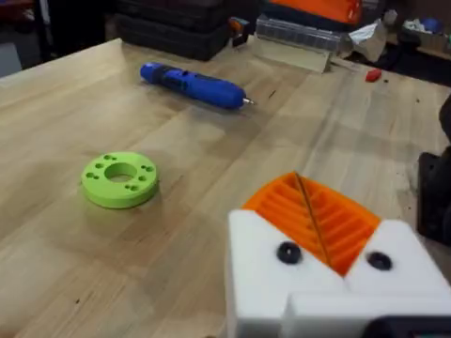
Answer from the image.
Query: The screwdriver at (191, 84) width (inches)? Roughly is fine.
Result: It measures about 2 inches.
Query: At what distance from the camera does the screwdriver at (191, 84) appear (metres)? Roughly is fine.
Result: Roughly 0.61 metres.
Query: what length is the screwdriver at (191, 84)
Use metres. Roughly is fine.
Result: I'd say 0.21 metres.
